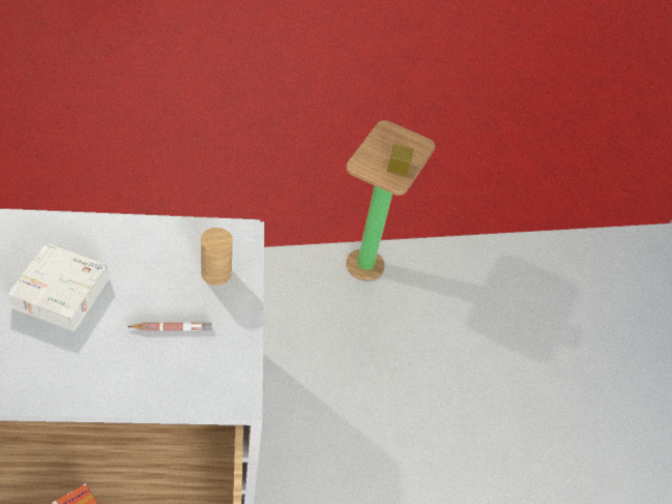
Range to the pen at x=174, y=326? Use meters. 0.888 m
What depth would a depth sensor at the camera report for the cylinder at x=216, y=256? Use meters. 0.897 m
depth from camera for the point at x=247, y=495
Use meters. 0.990 m
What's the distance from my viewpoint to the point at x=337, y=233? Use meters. 2.230 m
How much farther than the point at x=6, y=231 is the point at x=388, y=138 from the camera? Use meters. 0.220 m
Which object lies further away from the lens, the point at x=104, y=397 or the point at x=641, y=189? The point at x=641, y=189
